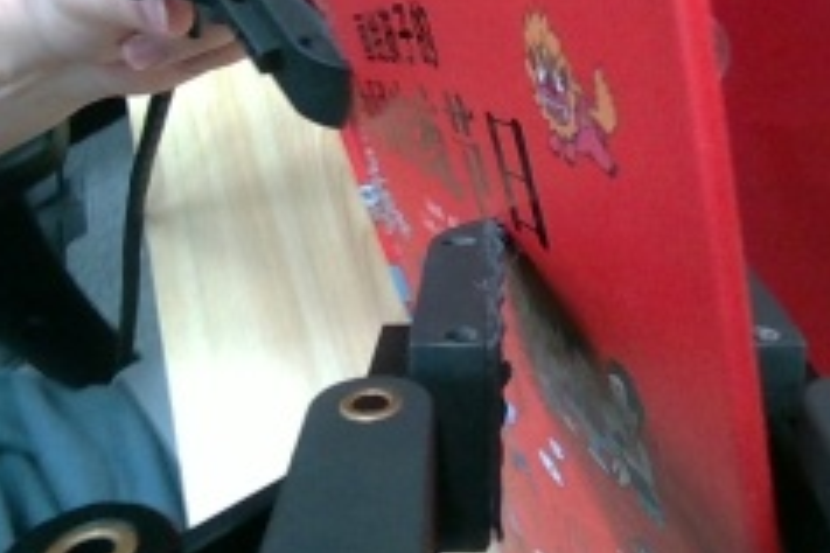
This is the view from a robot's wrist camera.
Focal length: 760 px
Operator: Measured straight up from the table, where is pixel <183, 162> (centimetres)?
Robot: 0.0 cm
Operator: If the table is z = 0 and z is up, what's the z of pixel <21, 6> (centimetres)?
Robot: 16.9 cm
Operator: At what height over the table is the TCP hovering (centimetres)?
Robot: 20.1 cm
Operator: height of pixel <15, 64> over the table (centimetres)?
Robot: 15.0 cm
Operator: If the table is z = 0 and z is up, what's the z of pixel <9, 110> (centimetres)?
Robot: 12.8 cm
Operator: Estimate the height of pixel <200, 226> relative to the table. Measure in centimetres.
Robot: 0.0 cm
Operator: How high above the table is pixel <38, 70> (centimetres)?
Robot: 14.5 cm
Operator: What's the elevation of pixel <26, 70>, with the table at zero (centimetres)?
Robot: 14.6 cm
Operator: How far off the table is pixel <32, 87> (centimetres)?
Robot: 13.6 cm
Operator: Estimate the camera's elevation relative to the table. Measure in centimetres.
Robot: 29.9 cm
